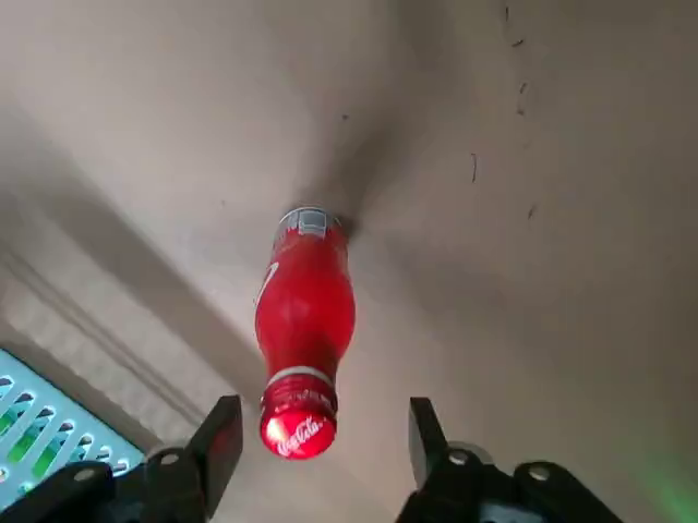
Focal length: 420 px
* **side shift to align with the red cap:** left by 1.0 cm
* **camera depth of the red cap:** 14.7 cm
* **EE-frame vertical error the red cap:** down by 0.4 cm
